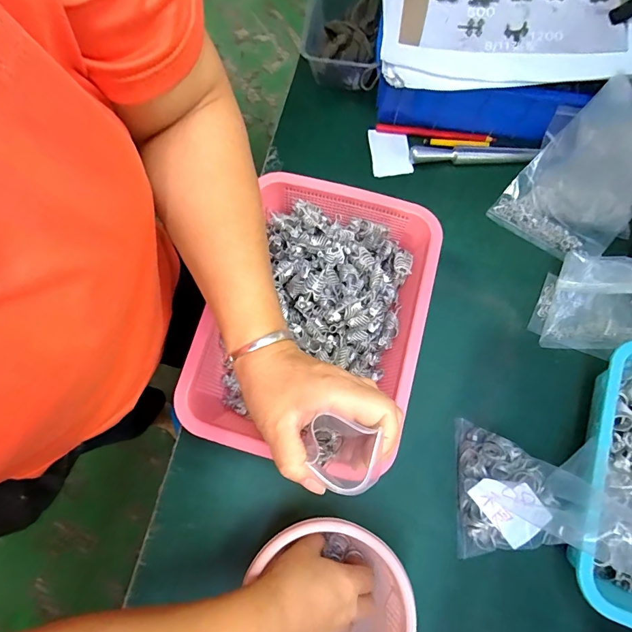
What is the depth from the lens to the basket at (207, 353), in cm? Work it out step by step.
Opposite edges: (337, 182), (264, 458)
True size across the line of sight ≈ 32.3 cm
Apparent size = sqrt((337 - 264)^2 + (458 - 182)^2) = 285 px
Focal length ≈ 390 px
Distance = focal length * true size / apparent size = 390 * 32.3 / 285 = 44.2 cm
